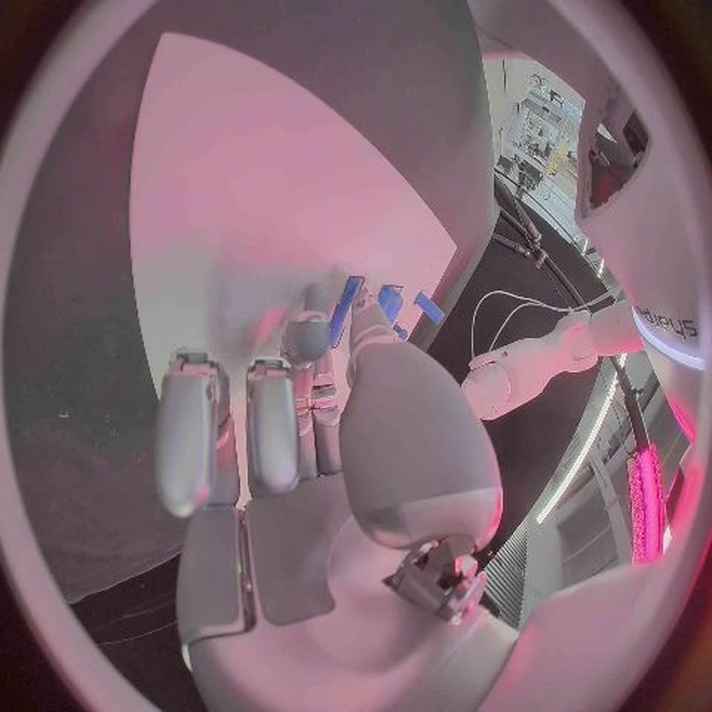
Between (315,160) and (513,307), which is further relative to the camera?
(513,307)

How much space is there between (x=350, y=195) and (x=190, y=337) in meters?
0.105

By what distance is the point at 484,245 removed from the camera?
508 mm

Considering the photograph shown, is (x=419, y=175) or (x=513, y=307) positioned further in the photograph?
(x=513, y=307)

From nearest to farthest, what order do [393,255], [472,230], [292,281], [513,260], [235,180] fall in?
[235,180], [292,281], [393,255], [472,230], [513,260]

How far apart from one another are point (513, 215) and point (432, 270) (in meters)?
0.620

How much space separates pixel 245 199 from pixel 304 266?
4.7 cm

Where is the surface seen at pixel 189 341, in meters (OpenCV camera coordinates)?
(-0.077, -0.005, 0.078)

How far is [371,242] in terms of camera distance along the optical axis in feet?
0.453

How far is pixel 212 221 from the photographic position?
2.38 inches

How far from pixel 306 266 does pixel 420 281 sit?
0.622 ft

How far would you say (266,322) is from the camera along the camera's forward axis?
0.111 meters

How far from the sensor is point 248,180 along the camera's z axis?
61 millimetres

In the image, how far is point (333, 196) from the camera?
9.4 cm

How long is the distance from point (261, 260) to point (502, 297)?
77.0 centimetres

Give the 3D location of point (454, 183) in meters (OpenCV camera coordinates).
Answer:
(0.120, -0.157, 0.177)

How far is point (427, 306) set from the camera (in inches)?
9.81

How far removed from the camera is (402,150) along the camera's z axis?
10.5 centimetres

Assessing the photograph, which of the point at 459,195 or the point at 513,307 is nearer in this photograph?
the point at 459,195

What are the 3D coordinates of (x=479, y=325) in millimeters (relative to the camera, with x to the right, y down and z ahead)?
(483, -87, 642)

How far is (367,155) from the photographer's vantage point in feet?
0.298

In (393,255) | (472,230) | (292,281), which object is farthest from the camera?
(472,230)

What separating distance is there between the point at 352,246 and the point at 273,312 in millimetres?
62
